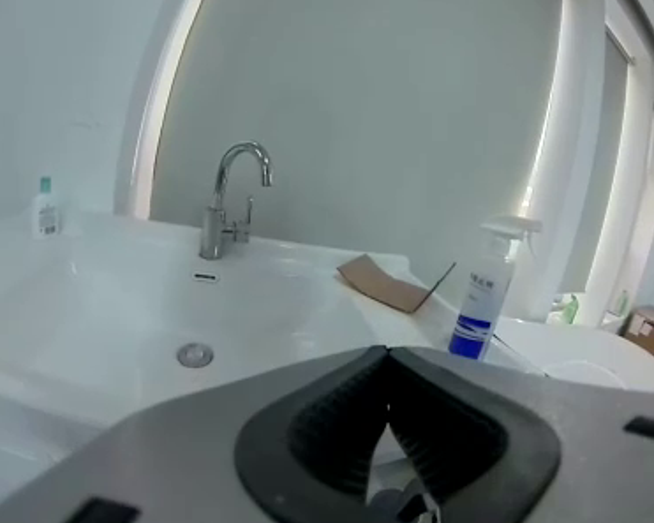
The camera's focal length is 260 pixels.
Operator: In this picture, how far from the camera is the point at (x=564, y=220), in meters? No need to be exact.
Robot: Approximately 0.94 m.
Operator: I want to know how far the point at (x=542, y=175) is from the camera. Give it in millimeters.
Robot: Approximately 990 mm.
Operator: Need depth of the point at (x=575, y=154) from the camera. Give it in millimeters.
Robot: Approximately 826 mm.
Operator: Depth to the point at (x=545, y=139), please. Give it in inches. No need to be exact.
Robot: Approximately 37 in.
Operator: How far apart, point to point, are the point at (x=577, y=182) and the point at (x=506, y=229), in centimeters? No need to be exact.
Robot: Approximately 115 cm.
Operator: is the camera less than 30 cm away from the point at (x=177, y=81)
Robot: Nope.
